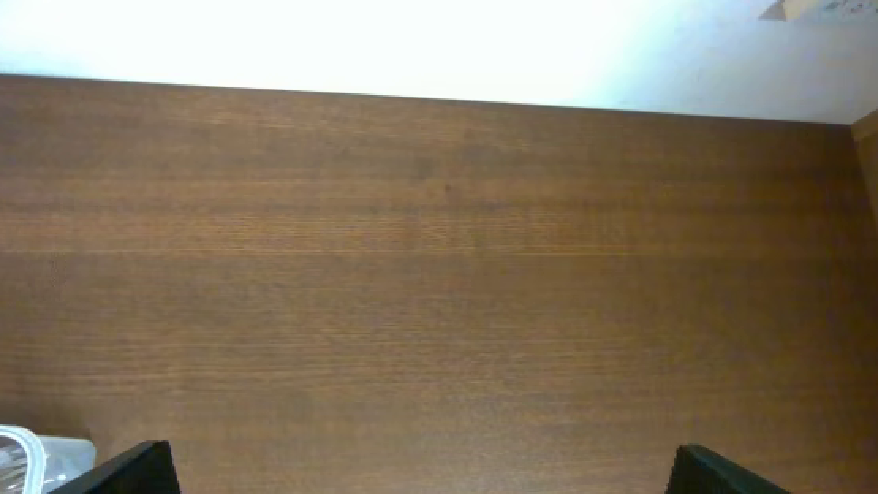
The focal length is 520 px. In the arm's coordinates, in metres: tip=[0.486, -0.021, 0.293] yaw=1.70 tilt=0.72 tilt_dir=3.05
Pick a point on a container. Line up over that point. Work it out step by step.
Container: pixel (62, 458)
Spot straight below the gripper: (342, 434)
Error right in the image ≈ -0.167 m
Error up in the image ≈ -0.014 m
Image right, in the arm's axes = (cos(yaw), sin(yaw)) = (cos(1.70), sin(1.70)) = (-0.129, 0.992)
Image up, in the arm's axes = (-sin(yaw), cos(yaw)) = (-0.992, -0.129)
Move = error right × image right + error up × image up = -0.167 × (-0.129, 0.992) + (-0.014) × (-0.992, -0.129) = (0.035, -0.164) m
Goal = tip + move = (0.486, -0.021) + (0.035, -0.164) = (0.521, -0.185) m
Length of the move = √(0.035² + (-0.164)²) = 0.168 m
Lined up before the move (within 0.02 m)? 0.168 ≥ 0.02, so no
